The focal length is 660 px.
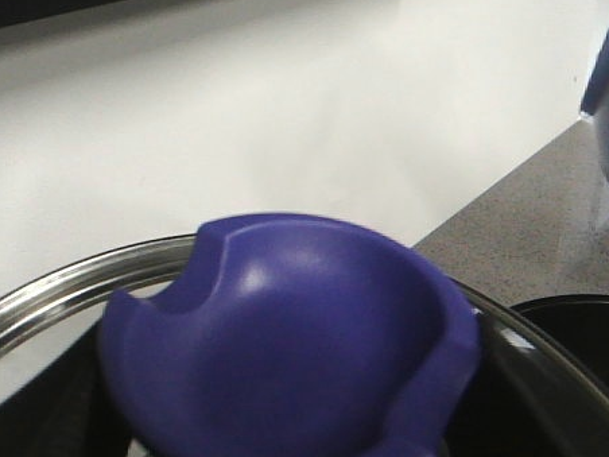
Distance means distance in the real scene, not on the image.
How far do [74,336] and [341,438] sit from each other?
0.041m

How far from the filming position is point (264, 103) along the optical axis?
1.388 ft

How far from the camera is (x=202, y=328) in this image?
0.106 m

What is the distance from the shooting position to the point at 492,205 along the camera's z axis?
0.684 m

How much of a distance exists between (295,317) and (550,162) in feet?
2.327

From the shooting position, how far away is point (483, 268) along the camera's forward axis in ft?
1.956

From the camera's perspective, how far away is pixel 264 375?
103mm

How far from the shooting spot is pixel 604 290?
0.568 metres

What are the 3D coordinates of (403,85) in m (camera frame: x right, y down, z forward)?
(0.080, -0.116, 0.532)

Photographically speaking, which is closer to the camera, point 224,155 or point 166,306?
point 166,306

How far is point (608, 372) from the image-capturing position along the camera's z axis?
1.230 ft

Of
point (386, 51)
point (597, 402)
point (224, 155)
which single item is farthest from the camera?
point (386, 51)

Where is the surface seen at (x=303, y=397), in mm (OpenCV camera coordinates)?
(0, 25, 102)

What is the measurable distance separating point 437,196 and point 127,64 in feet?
1.233

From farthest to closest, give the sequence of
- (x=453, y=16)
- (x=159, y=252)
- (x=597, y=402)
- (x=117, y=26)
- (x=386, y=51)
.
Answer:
1. (x=453, y=16)
2. (x=386, y=51)
3. (x=117, y=26)
4. (x=159, y=252)
5. (x=597, y=402)

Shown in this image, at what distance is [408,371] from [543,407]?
0.066 feet

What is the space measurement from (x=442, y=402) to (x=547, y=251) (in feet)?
1.831

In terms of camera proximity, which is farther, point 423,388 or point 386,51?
point 386,51

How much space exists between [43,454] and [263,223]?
5.0 centimetres

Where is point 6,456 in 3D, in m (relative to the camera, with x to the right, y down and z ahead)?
(-0.035, 0.026, 0.080)

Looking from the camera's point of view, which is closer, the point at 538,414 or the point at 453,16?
the point at 538,414

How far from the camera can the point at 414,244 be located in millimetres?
633

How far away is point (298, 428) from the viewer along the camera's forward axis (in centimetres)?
9.8
